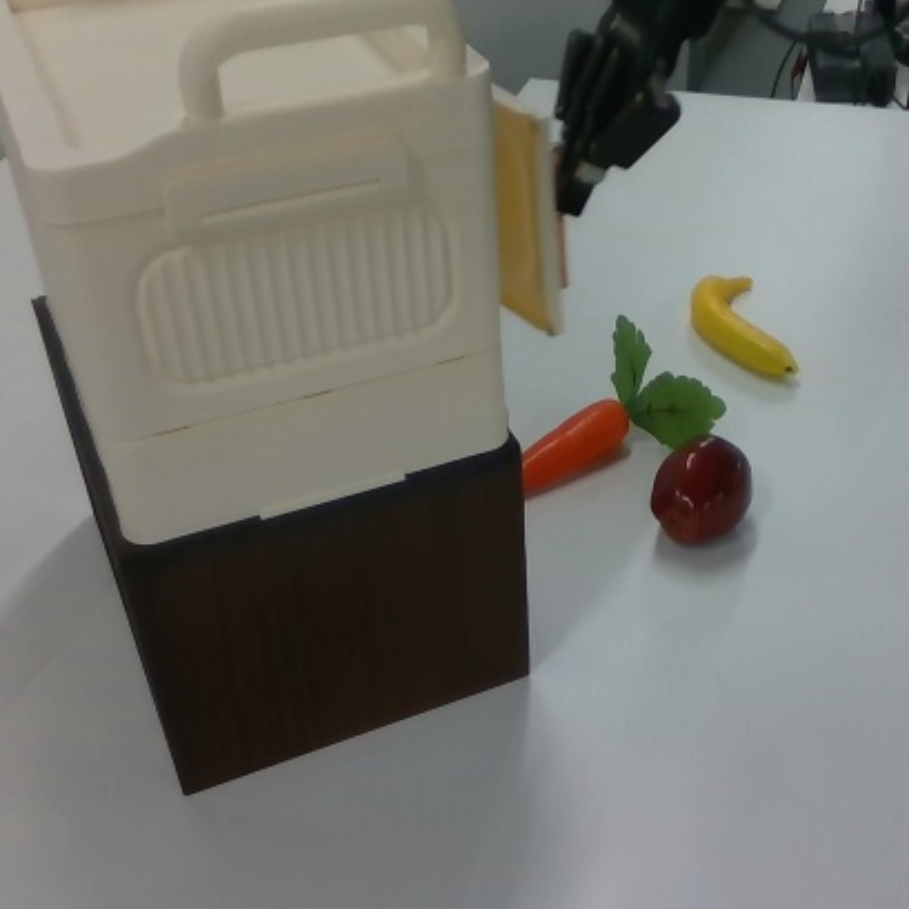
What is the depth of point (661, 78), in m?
0.782
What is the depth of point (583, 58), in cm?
85.9
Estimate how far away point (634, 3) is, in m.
0.773
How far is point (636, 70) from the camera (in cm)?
78.8
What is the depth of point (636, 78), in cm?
79.0
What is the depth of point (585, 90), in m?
0.831
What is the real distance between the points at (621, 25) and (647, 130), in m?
0.074
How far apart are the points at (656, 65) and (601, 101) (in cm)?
4.1
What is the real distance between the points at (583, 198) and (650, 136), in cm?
6.7
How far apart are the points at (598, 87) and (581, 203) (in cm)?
7.2
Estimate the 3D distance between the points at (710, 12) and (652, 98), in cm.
6.4
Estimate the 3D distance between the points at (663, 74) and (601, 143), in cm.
5.4
